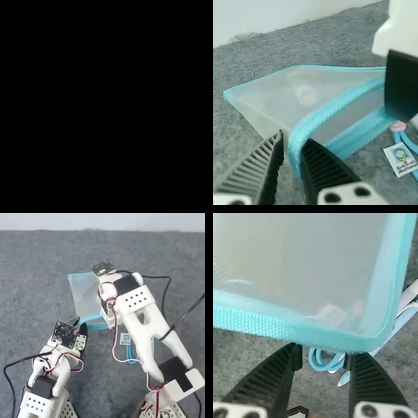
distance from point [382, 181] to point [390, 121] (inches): 2.9
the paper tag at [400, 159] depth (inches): 7.5
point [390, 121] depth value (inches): 5.4
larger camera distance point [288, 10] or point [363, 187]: point [288, 10]
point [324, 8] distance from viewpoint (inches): 16.8
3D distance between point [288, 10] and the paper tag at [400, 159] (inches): 13.7
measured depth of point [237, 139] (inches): 8.7
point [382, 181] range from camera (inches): 7.1
